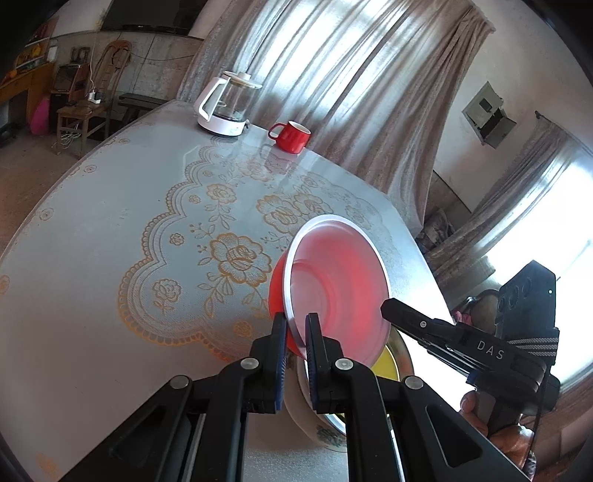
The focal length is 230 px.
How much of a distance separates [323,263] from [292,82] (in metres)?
1.711

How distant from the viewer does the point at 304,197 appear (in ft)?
1.671

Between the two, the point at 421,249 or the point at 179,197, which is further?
the point at 421,249

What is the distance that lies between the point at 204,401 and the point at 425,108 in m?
2.027

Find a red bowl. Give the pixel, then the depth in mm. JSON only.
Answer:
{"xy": [341, 282], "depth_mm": 186}

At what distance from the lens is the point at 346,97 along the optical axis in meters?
1.387

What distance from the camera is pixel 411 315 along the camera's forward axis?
15.5 cm

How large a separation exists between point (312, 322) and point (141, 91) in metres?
2.202

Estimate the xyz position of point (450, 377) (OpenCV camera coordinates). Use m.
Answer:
(0.366, 0.280, 0.384)

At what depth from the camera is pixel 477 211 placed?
1841 millimetres

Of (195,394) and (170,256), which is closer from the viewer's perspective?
(195,394)

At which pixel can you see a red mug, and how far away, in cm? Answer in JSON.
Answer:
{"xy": [291, 135], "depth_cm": 60.3}

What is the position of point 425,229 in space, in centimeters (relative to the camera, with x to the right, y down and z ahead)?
(158.4, -34.2, 241.2)

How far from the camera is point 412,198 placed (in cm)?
183.4

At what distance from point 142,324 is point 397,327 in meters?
0.233

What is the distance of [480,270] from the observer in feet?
5.903

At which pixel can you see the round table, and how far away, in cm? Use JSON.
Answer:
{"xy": [111, 241], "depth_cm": 20.9}

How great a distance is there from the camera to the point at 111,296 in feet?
0.582

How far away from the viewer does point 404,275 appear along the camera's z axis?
0.540 metres

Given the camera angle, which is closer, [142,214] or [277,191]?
[142,214]
